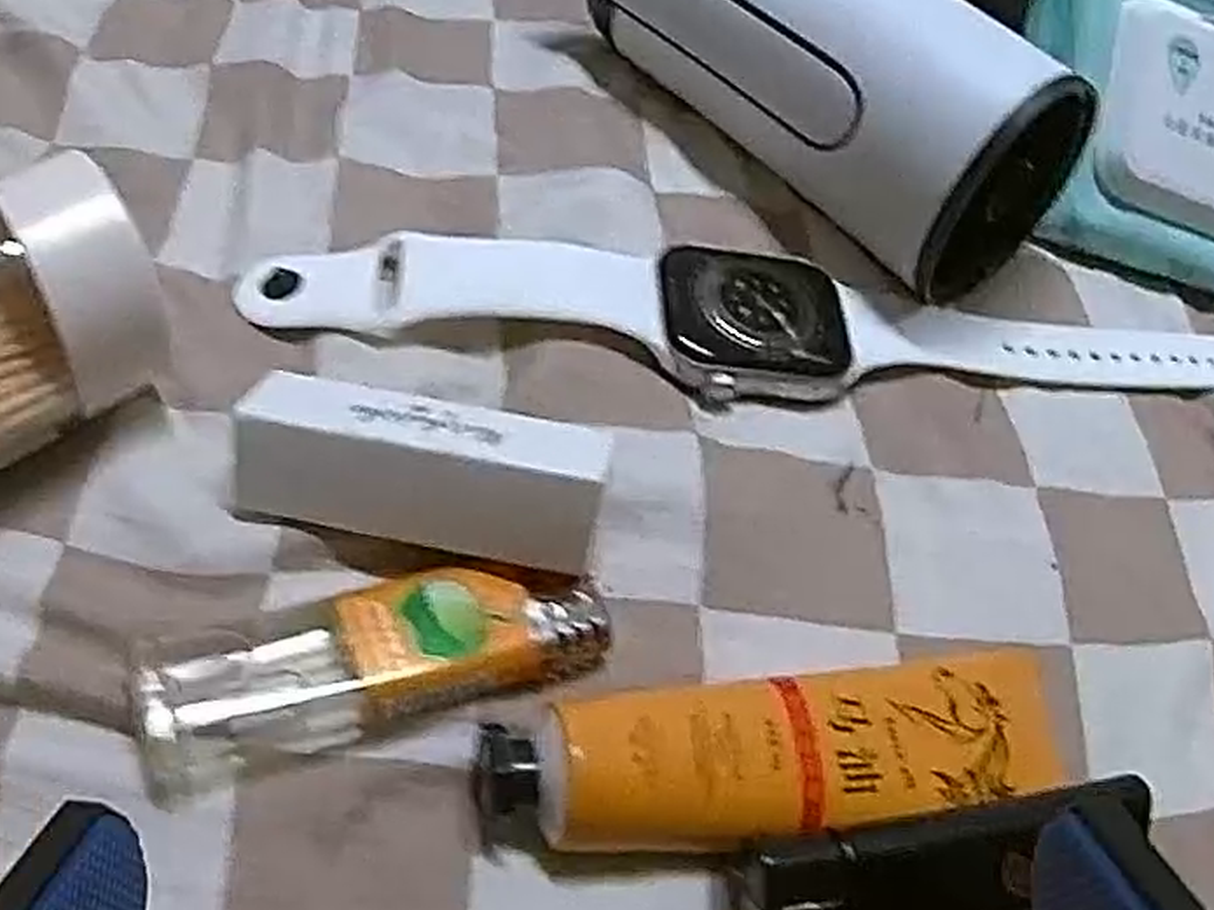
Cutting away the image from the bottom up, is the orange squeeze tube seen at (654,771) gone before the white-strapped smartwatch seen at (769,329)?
Yes
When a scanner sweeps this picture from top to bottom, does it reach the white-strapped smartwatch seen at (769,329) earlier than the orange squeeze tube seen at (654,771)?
Yes
